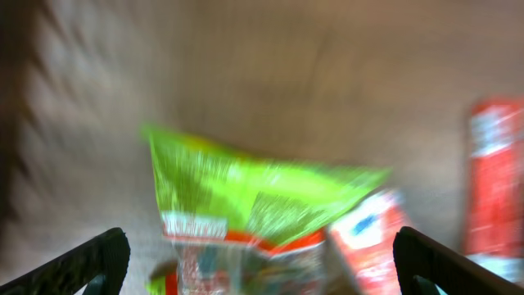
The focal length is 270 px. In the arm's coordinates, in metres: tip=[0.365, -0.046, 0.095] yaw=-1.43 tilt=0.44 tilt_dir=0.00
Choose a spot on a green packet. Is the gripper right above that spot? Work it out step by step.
Green packet: pixel (245, 197)
Going straight down, the gripper lands at: (252, 195)
Error right in the picture ≈ -0.005 m
Error up in the picture ≈ -0.001 m
Picture right, in the arm's axes = (cos(yaw), sin(yaw)) = (cos(-1.43), sin(-1.43)) = (0.140, -0.990)
Picture up, in the arm's axes = (-sin(yaw), cos(yaw)) = (0.990, 0.140)
Move = error right · picture right + error up · picture up = -0.005 · (0.140, -0.990) + (-0.001) · (0.990, 0.140) = (-0.002, 0.005) m
New position = tip + move = (0.365, -0.046) + (-0.002, 0.005) = (0.363, -0.041) m
Length of the move = √((-0.002)² + 0.005²) = 0.005 m
Lined up (within 0.02 m)? 0.005 < 0.02, so yes
